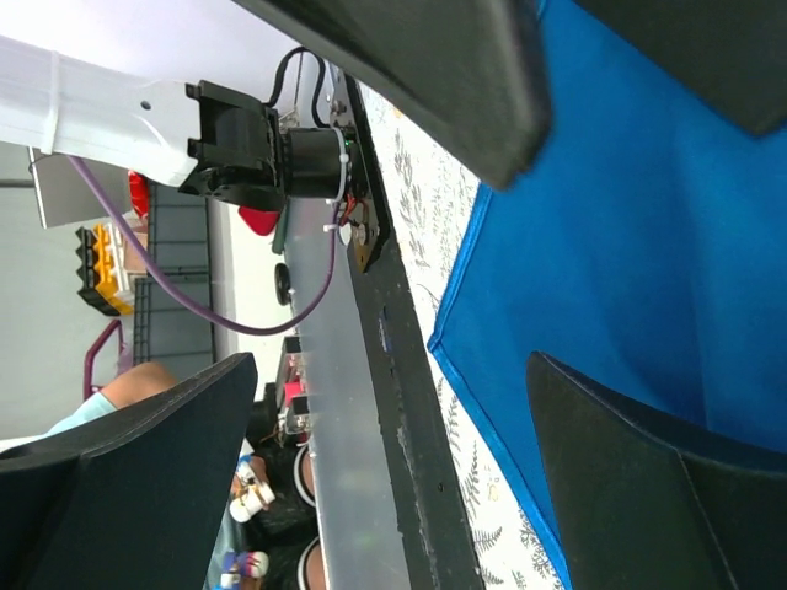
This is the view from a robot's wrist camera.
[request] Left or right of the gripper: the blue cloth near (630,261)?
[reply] right
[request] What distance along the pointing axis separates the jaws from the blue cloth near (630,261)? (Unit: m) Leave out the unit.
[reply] 0.025
